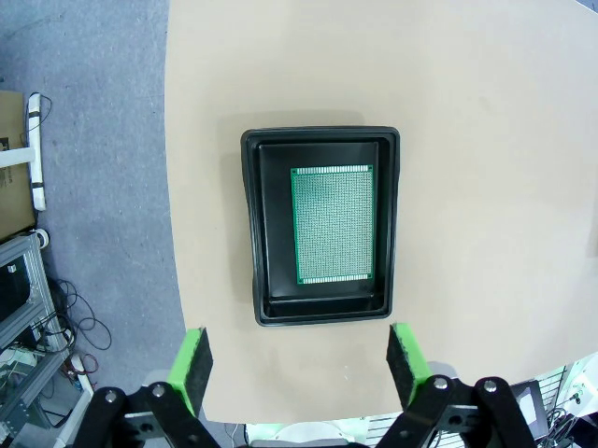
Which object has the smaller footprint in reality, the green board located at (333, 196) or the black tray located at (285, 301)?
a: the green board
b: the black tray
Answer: a
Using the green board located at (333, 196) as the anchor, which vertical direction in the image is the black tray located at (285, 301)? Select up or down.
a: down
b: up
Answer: a
